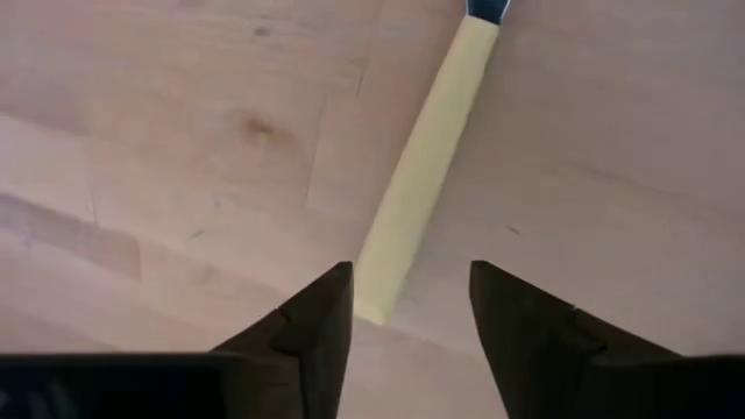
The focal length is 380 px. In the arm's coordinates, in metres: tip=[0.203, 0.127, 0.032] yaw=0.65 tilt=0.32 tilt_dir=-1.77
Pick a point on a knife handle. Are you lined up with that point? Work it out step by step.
Knife handle: at (421, 161)
Where the gripper would land: (426, 215)
Error right in the image ≈ -0.003 m
Error up in the image ≈ 0.020 m
Image right, in the arm's axes = (cos(yaw), sin(yaw)) = (cos(0.65), sin(0.65)) = (0.796, 0.605)
Image up, in the arm's axes = (-sin(yaw), cos(yaw)) = (-0.605, 0.796)
Move = error right × image right + error up × image up = -0.003 × (0.796, 0.605) + 0.020 × (-0.605, 0.796) = (-0.014, 0.014) m
New position = tip + move = (0.203, 0.127) + (-0.014, 0.014) = (0.189, 0.141) m
Length of the move = √((-0.014)² + 0.014²) = 0.01980 m
Lined up (within 0.02 m)? 0.01980 < 0.02, so yes
